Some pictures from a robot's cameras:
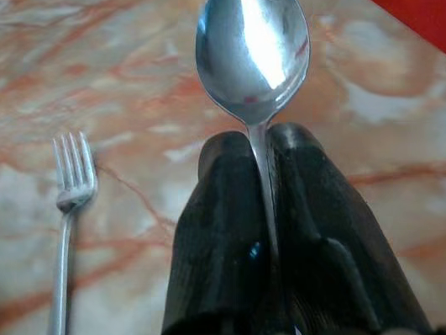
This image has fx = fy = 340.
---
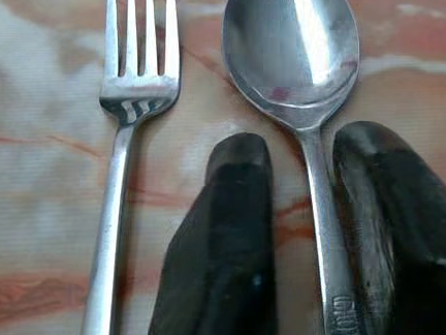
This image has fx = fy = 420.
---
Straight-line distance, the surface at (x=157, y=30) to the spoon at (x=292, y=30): 4.6 cm.
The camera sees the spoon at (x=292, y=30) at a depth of 12.0 cm.
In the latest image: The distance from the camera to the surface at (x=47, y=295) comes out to 9.5 cm.
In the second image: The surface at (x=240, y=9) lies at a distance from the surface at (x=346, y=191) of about 6.3 cm.
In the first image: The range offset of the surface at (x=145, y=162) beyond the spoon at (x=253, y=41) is 10.8 cm.
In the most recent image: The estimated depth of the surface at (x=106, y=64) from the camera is 13.0 cm.
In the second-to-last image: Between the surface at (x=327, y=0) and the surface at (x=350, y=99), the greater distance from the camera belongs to the surface at (x=327, y=0).
